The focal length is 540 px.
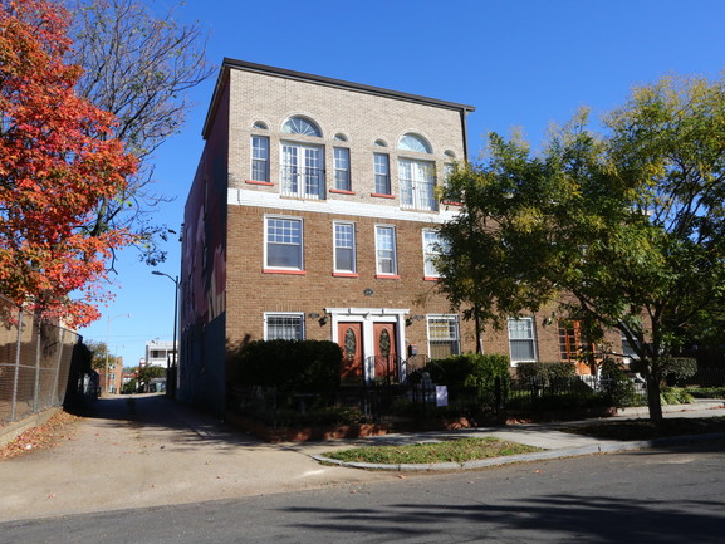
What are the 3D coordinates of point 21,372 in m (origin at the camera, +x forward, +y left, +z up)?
(12.65, 7.90, -2.33)

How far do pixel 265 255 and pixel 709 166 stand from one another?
1274cm

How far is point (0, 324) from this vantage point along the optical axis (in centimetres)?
1142

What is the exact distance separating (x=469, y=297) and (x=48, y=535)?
30.8 feet

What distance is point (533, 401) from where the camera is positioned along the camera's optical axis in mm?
15214

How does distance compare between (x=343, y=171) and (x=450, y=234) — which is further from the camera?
(x=343, y=171)

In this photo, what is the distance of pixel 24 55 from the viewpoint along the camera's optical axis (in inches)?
499

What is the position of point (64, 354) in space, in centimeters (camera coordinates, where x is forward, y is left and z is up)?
(1918, 1048, -292)

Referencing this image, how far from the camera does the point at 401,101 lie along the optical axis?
21.9m

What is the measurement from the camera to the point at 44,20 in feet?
48.6

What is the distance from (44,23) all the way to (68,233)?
247 inches

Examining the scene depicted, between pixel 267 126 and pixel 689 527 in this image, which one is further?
pixel 267 126

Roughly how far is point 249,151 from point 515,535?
16.1 meters

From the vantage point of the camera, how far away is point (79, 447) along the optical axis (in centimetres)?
1158

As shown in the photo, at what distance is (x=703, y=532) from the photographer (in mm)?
5207

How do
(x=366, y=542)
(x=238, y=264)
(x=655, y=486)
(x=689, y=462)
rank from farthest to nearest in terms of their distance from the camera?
(x=238, y=264), (x=689, y=462), (x=655, y=486), (x=366, y=542)

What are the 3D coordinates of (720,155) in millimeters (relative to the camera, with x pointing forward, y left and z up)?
(11499, -7564, 2470)

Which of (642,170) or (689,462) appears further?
(642,170)

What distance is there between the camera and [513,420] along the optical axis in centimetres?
1453

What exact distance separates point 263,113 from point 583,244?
12422 millimetres

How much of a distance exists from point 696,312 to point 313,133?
44.7 ft

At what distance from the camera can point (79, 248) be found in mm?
13039

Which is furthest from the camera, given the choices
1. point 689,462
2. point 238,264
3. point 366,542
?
point 238,264
